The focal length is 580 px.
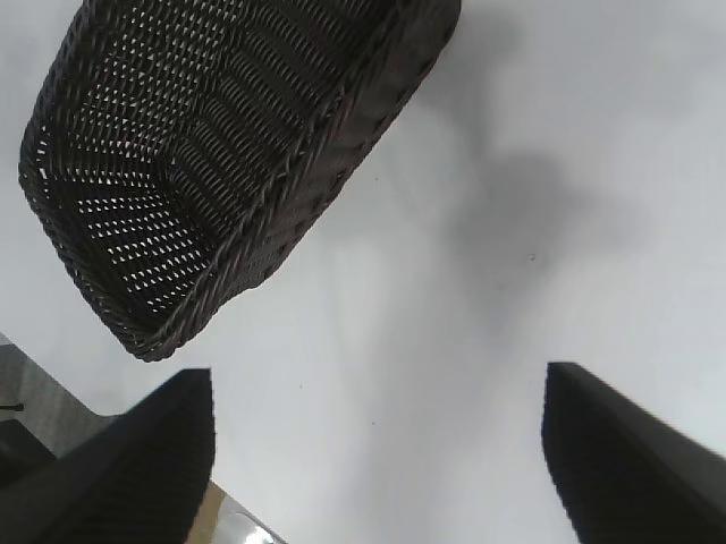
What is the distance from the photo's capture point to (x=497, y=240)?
307mm

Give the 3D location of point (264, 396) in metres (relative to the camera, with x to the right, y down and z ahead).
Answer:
(-0.064, 0.086, 0.366)

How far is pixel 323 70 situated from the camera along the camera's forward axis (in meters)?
0.36

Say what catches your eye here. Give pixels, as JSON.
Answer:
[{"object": "basket", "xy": [374, 119]}]

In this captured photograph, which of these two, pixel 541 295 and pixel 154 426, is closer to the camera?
pixel 154 426

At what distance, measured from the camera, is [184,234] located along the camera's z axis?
0.39 m

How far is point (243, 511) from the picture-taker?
36.8cm

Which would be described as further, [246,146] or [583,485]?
[246,146]

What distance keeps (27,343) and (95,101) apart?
0.24 m

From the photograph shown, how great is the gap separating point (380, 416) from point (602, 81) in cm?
21.1

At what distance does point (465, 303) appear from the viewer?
12.27 inches

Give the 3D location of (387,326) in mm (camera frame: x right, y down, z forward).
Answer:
(12, 39, 332)

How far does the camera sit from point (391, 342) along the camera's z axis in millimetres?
329

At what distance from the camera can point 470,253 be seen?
31.3 cm

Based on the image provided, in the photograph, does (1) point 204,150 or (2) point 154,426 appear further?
(1) point 204,150

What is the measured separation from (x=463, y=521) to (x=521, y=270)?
0.13 meters

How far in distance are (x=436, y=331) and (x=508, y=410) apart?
0.06 metres

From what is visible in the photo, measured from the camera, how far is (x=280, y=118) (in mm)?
374
